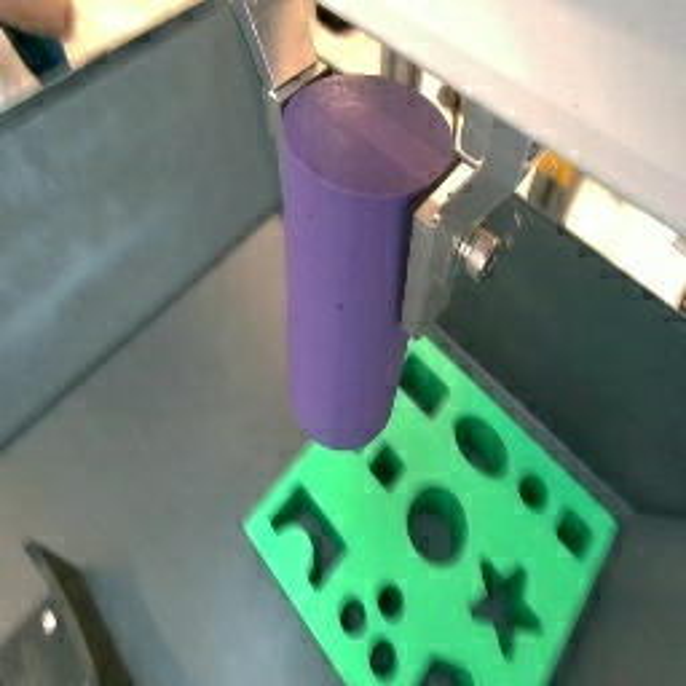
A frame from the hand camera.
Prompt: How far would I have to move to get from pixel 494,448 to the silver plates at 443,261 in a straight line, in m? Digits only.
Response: 0.344

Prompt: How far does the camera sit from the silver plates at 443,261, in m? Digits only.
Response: 0.111

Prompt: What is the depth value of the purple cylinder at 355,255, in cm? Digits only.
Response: 11.6

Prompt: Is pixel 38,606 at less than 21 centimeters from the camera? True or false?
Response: False

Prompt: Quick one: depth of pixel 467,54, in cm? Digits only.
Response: 7.4

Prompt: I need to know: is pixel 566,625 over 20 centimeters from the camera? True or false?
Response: True

